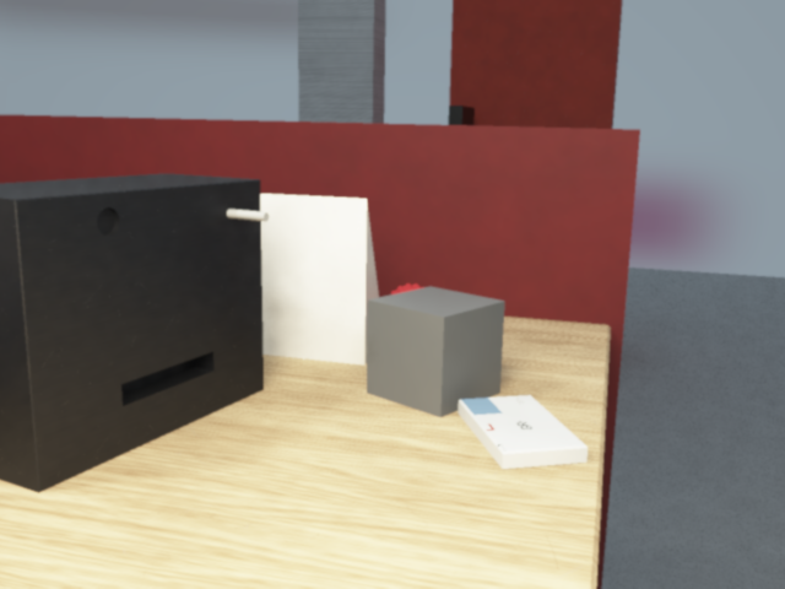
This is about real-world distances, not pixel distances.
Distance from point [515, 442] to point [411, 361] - 84 mm
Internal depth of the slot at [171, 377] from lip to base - 13 mm
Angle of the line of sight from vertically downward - 78 degrees
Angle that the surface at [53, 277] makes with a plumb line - 0 degrees
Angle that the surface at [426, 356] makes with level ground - 90 degrees
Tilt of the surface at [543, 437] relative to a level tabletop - 0 degrees
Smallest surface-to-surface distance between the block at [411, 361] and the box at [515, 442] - 3 mm
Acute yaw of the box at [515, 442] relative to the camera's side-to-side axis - 78 degrees
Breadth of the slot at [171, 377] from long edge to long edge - 11 mm
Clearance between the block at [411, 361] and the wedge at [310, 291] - 38 mm
